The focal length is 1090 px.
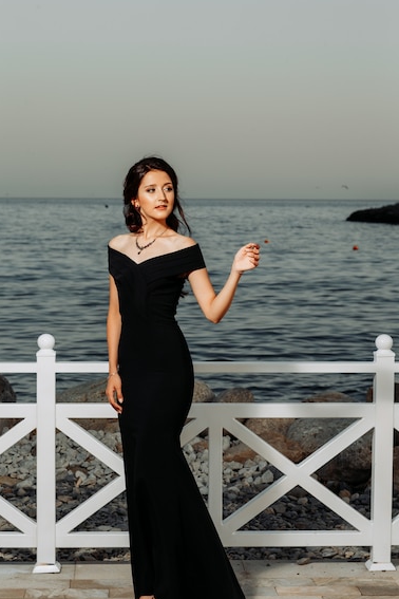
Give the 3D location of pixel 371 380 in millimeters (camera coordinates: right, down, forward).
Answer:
(2879, 1364, 18352)

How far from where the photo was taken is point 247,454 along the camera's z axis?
30.7ft

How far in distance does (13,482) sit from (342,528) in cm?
268

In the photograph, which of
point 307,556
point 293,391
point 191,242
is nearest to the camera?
point 191,242

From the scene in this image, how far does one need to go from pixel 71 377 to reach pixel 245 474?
10.7 meters

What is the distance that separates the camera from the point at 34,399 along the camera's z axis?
58.2ft

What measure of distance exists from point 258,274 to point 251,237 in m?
20.2

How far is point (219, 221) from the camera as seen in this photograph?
74554 mm

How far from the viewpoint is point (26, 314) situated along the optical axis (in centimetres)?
2918

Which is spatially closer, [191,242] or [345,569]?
[191,242]

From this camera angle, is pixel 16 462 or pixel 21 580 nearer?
pixel 21 580

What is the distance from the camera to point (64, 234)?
2300 inches

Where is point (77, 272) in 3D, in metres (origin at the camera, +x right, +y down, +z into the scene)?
(-4.50, -1.01, 40.35)

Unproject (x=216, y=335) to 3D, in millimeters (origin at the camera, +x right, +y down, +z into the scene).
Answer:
(394, 811, 24729)

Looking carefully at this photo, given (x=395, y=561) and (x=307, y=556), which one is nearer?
(x=395, y=561)

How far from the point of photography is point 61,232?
59.3 m

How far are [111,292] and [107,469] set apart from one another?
494 cm

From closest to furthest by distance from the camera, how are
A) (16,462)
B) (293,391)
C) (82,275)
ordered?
(16,462) → (293,391) → (82,275)

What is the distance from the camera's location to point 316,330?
26.6m

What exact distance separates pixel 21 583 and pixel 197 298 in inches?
63.0

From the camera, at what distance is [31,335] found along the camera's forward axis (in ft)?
84.5

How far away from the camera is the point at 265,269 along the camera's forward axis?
41.1 metres

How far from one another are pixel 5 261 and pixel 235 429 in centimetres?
3967
